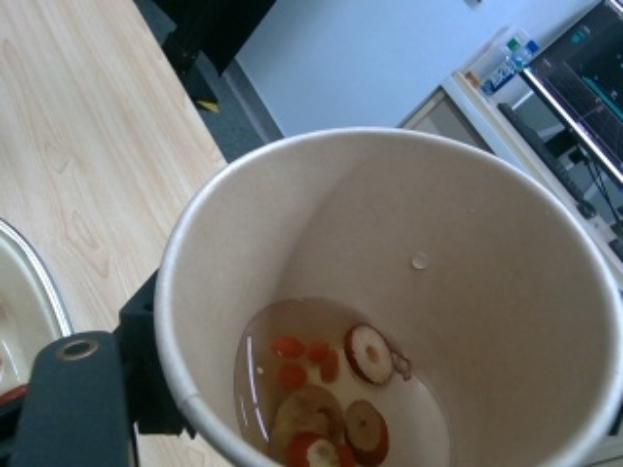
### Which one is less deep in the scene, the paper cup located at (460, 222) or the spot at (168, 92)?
the paper cup located at (460, 222)

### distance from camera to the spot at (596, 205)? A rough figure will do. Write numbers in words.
one thousand five hundred sixty-four millimetres

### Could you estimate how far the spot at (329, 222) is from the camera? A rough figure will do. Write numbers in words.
one hundred sixteen millimetres

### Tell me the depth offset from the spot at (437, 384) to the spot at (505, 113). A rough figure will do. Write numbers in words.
one thousand three hundred twenty-four millimetres

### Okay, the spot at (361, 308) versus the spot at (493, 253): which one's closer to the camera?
the spot at (493, 253)

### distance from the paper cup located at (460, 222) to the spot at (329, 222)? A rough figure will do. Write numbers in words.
thirty-four millimetres

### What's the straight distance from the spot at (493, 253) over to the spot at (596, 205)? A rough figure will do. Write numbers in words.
one thousand eight hundred seven millimetres

